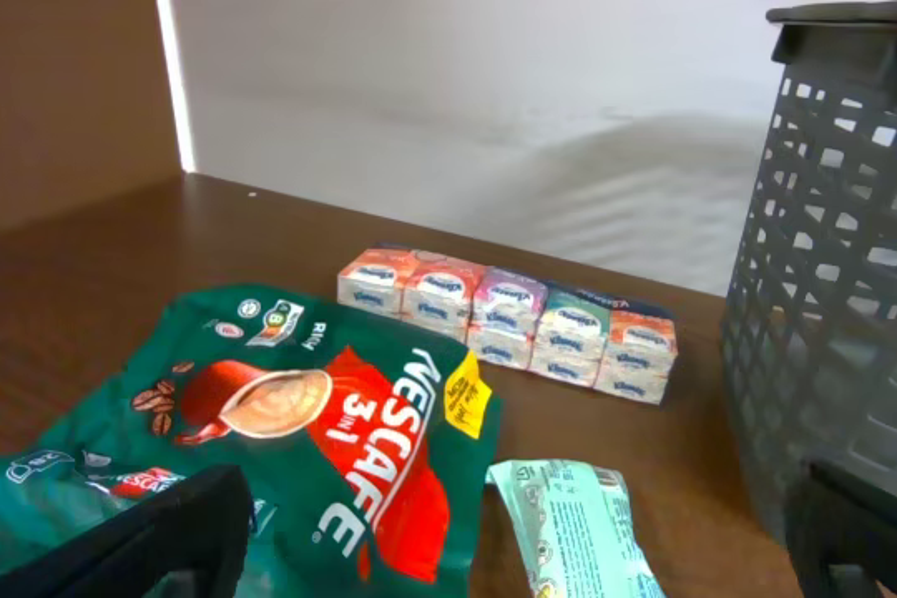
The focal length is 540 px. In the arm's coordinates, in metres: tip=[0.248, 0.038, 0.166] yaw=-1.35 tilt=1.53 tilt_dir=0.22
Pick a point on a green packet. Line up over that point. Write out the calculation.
Green packet: pixel (565, 497)
Where the gripper would land: below the image
Offset right in the image ≈ 0.044 m
Offset up in the image ≈ 0.129 m
Image right, in the arm's axes = (cos(yaw), sin(yaw)) = (cos(-1.35), sin(-1.35)) = (0.219, -0.976)
Image up, in the arm's axes = (-sin(yaw), cos(yaw)) = (0.976, 0.219)
Move = offset right * image right + offset up * image up = 0.044 * (0.219, -0.976) + 0.129 * (0.976, 0.219) = (0.136, -0.015) m
Goal = tip + move = (0.248, 0.038) + (0.136, -0.015) = (0.384, 0.023) m
Distance to move = sqrt(0.136^2 + (-0.015)^2) = 0.137 m
Lined up already (within 0.02 m)? 0.137 >= 0.02, so no
